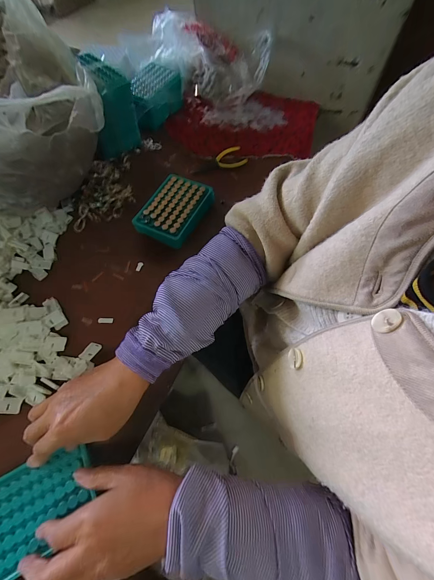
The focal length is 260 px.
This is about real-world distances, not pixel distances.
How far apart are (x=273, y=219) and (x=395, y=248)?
5.31 inches

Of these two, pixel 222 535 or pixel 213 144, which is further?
pixel 213 144

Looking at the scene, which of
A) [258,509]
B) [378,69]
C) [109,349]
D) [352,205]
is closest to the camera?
[352,205]

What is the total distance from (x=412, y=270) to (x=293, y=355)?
14.0cm

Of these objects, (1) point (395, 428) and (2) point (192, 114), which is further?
(2) point (192, 114)

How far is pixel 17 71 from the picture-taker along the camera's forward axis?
0.365 meters

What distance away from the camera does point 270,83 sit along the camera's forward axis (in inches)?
26.17

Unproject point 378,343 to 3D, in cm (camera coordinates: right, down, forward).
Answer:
(12.7, 4.1, 20.3)

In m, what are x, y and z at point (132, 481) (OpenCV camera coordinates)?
(-0.085, 0.192, 0.276)

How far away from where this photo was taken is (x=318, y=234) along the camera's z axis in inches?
10.85

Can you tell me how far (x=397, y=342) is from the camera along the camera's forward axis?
0.625 ft

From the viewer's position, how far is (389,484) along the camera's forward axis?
7.32 inches

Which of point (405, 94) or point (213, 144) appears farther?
point (213, 144)

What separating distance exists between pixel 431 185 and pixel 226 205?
14.53 inches

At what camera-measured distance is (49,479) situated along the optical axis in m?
0.321

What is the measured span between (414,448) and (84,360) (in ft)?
1.262

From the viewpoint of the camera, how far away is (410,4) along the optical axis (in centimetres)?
47.4

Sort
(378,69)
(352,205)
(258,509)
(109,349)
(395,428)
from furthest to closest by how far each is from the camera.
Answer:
(378,69) → (109,349) → (258,509) → (352,205) → (395,428)

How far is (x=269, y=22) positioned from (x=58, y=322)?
2.739 feet

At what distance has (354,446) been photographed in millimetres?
212

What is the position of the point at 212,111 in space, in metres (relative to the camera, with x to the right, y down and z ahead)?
(-0.012, -0.460, 0.652)

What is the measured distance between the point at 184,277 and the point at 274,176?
16.9 cm

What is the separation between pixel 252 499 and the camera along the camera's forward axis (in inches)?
10.98
